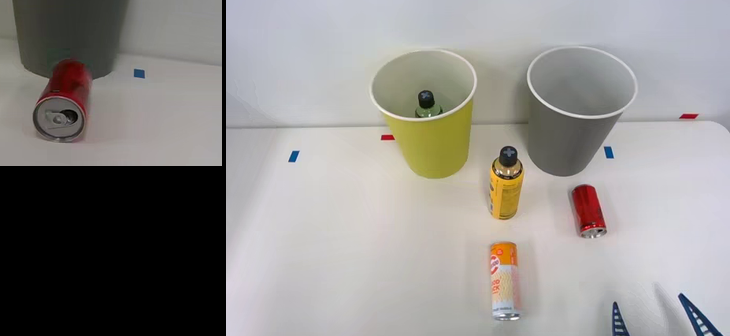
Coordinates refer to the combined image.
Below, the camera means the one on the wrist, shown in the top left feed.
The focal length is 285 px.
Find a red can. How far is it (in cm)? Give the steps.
Pixel: (63, 99)
Edges: (40, 97), (88, 103)
Apparent span = sqrt((88 - 40)^2 + (103 - 97)^2) = 48 px
Real span ≈ 4.9 cm
Distance from the camera = focal length * real span / apparent span = 285 * 4.9 / 48 = 29.1 cm
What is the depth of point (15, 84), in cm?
39.8
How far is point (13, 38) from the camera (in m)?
0.580
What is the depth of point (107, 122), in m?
0.338
